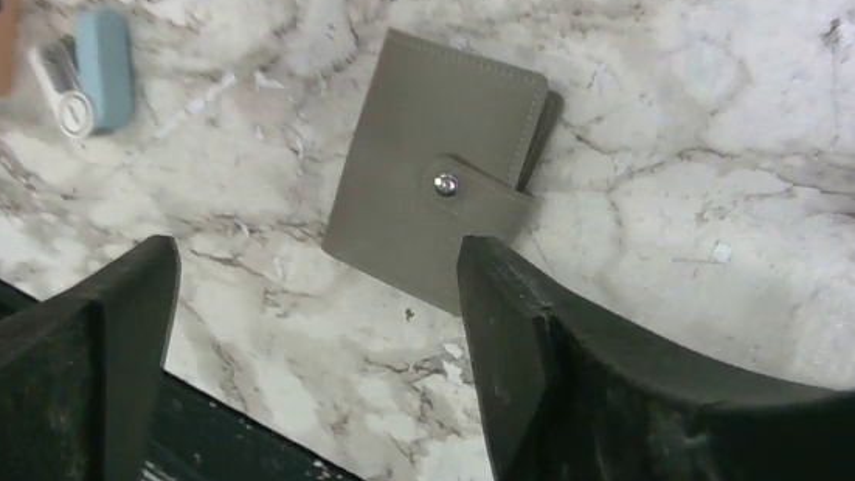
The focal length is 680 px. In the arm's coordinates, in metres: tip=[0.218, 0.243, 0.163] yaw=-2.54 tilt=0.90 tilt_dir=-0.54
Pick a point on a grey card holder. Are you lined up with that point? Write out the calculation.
Grey card holder: pixel (463, 112)
Going straight down, the gripper lands at: (490, 187)
Gap right in the picture: about -0.011 m
Gap up in the picture: about 0.030 m
Picture right, in the arm's axes = (cos(yaw), sin(yaw)) = (cos(-2.54), sin(-2.54)) = (-0.824, -0.566)
Picture up, in the arm's axes = (-sin(yaw), cos(yaw)) = (0.566, -0.824)
Move = gap right * picture right + gap up * picture up = -0.011 * (-0.824, -0.566) + 0.030 * (0.566, -0.824) = (0.026, -0.018) m
Goal = tip + move = (0.218, 0.243) + (0.026, -0.018) = (0.244, 0.225) m
Length of the move = sqrt(0.026^2 + (-0.018)^2) = 0.032 m
Lined up (within 0.02 m)? 0.032 >= 0.02, so no
